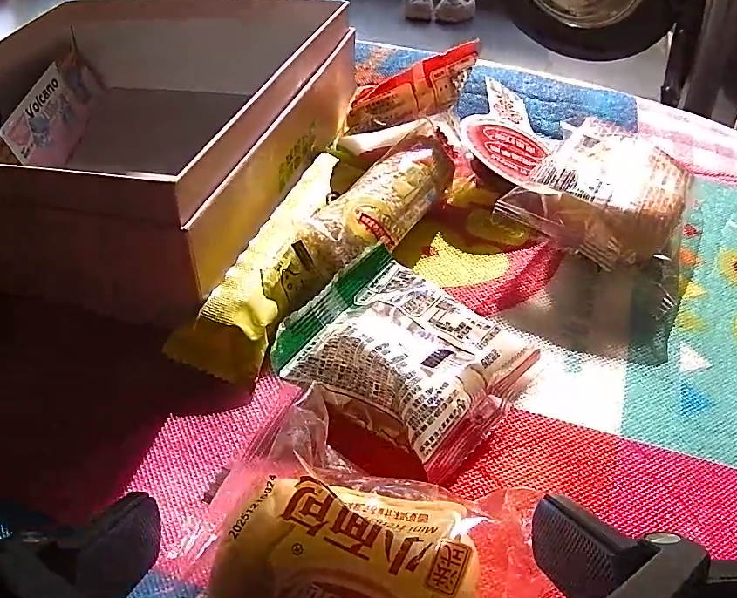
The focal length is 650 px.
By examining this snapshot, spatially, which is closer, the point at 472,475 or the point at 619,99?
the point at 472,475

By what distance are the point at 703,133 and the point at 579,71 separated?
155.8 centimetres

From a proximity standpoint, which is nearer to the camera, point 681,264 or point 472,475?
point 472,475

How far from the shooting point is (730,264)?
10.98 inches

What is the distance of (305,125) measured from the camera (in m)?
0.29

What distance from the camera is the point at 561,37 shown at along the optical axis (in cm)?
143.7

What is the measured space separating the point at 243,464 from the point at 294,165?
0.14m

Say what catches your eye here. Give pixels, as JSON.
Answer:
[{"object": "red-and-clear wrapper", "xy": [344, 595]}]

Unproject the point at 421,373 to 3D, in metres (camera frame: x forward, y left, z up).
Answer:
(0.198, -0.016, -0.023)

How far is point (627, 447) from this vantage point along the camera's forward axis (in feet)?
0.68

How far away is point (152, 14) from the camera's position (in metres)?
0.35

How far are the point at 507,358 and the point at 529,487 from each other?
44 millimetres

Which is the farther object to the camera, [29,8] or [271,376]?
[29,8]

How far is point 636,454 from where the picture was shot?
204mm

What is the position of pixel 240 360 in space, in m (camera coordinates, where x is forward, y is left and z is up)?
(0.217, 0.043, -0.021)

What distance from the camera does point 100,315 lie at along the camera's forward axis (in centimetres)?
24.2

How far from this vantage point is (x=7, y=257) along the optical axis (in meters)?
0.24

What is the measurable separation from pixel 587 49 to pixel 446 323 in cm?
144.4
